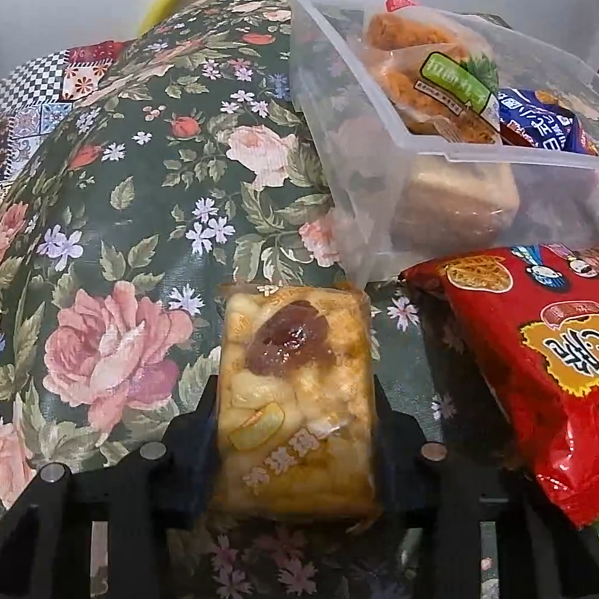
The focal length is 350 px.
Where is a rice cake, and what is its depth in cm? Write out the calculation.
Pixel: (295, 401)
Edges: (219, 401), (374, 403)
Size in pixels = sqrt((374 - 219)**2 + (403 - 401)**2) = 155 px
Real size ~ 4.5 cm
Depth = focal length * real size / size in pixels = 350 * 4.5 / 155 = 10.2 cm
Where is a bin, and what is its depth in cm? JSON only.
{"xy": [545, 167], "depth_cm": 8.4}
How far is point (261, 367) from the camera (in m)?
0.102
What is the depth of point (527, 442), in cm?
6.5
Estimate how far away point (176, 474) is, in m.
0.071
